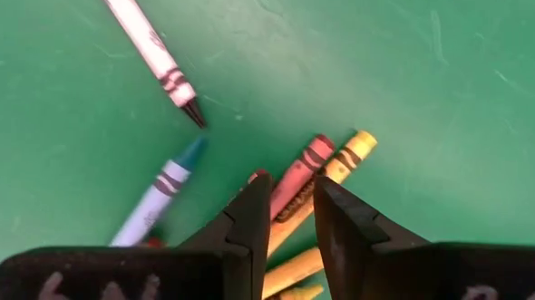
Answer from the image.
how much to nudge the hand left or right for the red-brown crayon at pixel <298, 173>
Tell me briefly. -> From here, 0.5 centimetres right.
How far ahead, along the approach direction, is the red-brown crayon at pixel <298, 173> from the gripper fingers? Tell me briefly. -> Approximately 1.2 centimetres.
